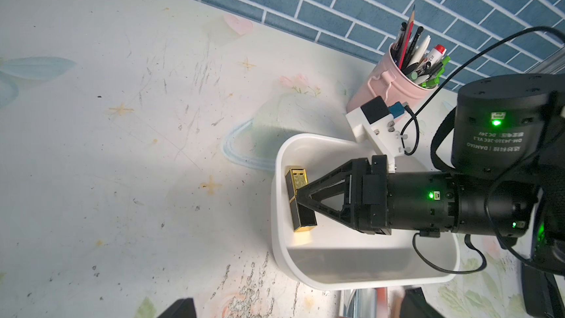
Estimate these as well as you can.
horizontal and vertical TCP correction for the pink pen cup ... right by 13.6 cm / up by 5.2 cm
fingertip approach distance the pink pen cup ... 29.4 cm
